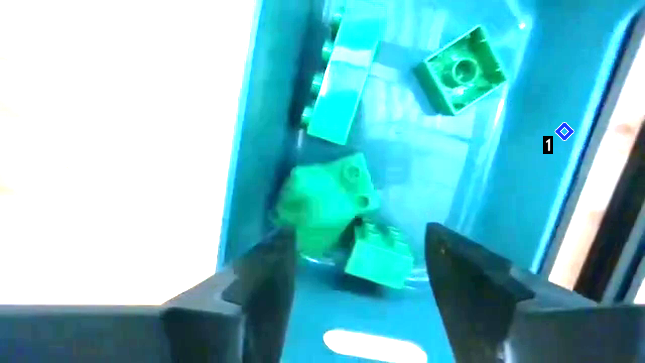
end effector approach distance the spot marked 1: 5 cm
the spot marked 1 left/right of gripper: Right
